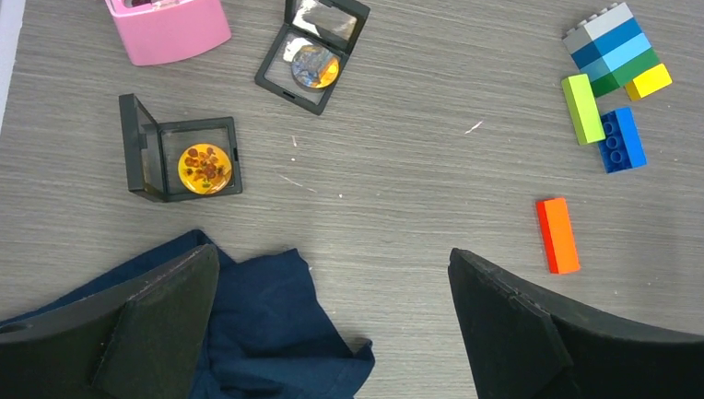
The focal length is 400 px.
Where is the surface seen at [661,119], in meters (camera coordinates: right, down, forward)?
(0.361, -0.094, 0.473)

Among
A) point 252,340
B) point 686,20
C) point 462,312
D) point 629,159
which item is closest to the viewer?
point 462,312

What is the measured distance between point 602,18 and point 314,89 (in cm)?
32.0

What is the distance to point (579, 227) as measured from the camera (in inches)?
16.95

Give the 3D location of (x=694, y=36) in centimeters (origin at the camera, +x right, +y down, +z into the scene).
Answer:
(41.9, -20.0, 50.0)

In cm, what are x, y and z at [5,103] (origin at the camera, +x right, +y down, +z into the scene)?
(-29.3, -8.1, 32.4)

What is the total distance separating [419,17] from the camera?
0.419m

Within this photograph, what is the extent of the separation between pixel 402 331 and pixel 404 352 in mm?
20

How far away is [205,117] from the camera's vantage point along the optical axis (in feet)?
1.175

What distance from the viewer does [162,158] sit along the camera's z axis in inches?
13.25

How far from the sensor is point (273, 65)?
374 mm

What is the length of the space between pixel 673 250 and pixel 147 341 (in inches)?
21.57

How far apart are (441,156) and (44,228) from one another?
14.25 inches

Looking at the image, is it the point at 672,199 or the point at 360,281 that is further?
the point at 672,199

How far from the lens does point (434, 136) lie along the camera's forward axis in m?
0.406

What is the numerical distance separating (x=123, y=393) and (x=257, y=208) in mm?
282

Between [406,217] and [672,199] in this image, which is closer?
[406,217]

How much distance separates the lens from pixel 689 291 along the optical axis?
1.483 feet

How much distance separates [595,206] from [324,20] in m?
0.344

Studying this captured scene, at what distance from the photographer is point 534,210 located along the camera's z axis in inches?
16.57

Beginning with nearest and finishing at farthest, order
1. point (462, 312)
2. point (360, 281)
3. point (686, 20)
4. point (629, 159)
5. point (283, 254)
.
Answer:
point (462, 312) < point (283, 254) < point (360, 281) < point (629, 159) < point (686, 20)

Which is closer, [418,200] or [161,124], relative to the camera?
[161,124]

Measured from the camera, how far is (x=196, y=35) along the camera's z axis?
339 mm
